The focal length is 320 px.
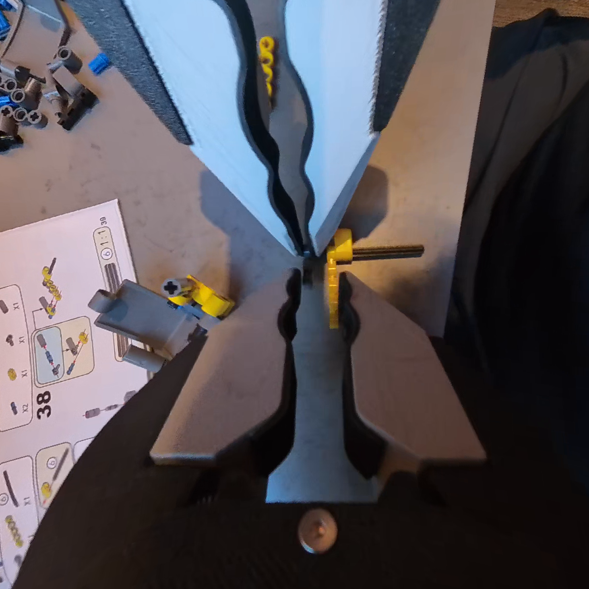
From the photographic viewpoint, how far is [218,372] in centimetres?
8.4

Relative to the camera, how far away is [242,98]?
97mm

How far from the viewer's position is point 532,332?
0.18 meters

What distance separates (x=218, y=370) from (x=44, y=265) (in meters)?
0.15

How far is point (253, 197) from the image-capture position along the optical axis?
123 mm

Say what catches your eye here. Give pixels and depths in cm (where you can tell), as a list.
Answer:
- black axle (386,251): 15.3 cm
- open instruction booklet (18,357): 17.4 cm
- yellow beam (333,294)

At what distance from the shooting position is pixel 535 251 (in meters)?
0.18

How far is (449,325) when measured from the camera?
26.1 cm

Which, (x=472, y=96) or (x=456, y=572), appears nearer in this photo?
(x=456, y=572)

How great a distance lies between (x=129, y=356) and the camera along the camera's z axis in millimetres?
151

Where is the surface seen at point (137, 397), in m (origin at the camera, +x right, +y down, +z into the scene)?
(-0.036, 0.024, 0.079)

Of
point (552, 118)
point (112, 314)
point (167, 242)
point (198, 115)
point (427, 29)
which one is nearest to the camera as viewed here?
point (427, 29)

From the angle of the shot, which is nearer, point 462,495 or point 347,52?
point 462,495

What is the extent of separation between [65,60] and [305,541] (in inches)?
9.33

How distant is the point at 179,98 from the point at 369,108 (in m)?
0.06

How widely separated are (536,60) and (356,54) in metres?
0.26

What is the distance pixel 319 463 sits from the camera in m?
0.15

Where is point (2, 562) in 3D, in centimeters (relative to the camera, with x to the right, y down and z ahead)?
(-12.7, 11.8, 15.1)
